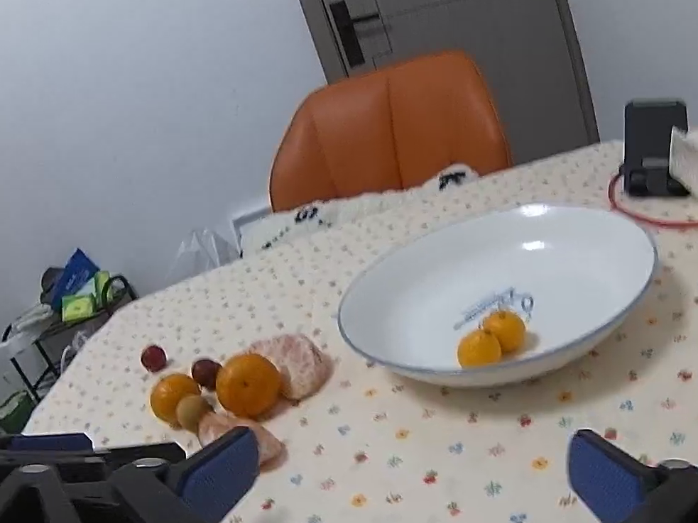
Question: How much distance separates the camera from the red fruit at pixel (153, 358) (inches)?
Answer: about 17.3 inches

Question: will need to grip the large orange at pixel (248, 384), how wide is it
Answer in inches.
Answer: about 1.6 inches

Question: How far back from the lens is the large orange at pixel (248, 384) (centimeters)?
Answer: about 32.2 centimeters

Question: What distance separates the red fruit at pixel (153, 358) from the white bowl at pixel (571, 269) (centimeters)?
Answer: about 36.3 centimeters

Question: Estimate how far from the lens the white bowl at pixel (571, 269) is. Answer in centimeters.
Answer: about 36.0 centimeters

